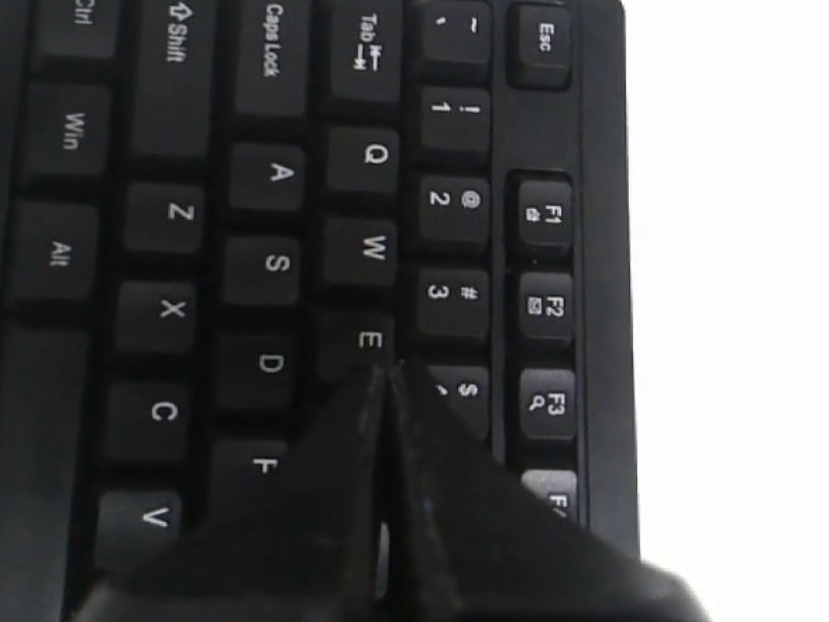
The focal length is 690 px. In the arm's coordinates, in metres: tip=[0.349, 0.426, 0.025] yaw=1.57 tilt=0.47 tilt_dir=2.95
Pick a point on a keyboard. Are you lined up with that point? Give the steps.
Keyboard: pixel (181, 226)
Spot straight below the gripper: (377, 438)
Gap right in the image ≈ -0.039 m
Gap up in the image ≈ 0.040 m
Image right, in the arm's axes = (cos(yaw), sin(yaw)) = (cos(1.57), sin(1.57)) = (0.001, 1.000)
Image up, in the arm's axes = (-sin(yaw), cos(yaw)) = (-1.000, 0.001)
Move = gap right × image right + gap up × image up = -0.039 × (0.001, 1.000) + 0.040 × (-1.000, 0.001) = (-0.040, -0.039) m
Target = tip + move = (0.349, 0.426) + (-0.040, -0.039) = (0.309, 0.387) m
Distance to move = √((-0.040)² + (-0.039)²) = 0.056 m
Lined up (within 0.02 m)? 0.056 ≥ 0.02, so no
